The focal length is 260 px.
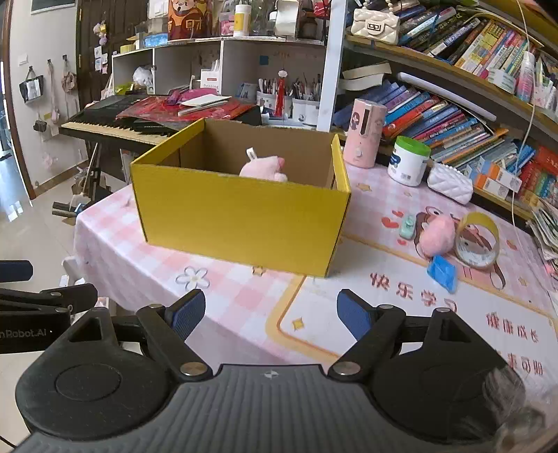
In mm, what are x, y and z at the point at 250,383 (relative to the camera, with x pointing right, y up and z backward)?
(-4, -34, -51)

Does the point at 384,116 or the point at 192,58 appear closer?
the point at 384,116

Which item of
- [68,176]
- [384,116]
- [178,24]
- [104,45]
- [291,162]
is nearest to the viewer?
[291,162]

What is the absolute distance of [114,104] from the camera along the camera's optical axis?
2.947ft

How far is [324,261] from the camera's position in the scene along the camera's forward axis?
0.941ft

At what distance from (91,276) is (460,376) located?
57.4 cm

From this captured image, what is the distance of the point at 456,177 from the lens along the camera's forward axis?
50.6cm

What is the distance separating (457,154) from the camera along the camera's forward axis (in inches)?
22.43

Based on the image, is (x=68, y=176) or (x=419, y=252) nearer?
(x=419, y=252)

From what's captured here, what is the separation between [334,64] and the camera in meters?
0.55

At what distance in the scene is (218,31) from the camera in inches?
29.33

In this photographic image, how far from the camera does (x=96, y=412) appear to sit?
0.03 metres

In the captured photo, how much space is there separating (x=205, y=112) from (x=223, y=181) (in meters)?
0.53

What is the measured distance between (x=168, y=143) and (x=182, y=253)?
5.94 inches

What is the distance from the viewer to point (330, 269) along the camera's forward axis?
31.7 cm

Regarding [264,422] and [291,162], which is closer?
[264,422]

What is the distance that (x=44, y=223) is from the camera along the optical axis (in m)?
1.42

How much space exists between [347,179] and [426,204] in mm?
354

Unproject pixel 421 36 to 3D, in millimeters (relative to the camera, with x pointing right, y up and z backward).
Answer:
(395, 506, -442)

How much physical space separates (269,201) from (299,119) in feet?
2.35

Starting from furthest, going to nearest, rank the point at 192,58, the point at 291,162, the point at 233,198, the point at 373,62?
the point at 192,58 → the point at 373,62 → the point at 291,162 → the point at 233,198

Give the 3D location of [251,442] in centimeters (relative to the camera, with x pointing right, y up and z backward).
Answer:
(-0.3, -3.7, -3.5)

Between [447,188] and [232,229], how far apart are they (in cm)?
52.8
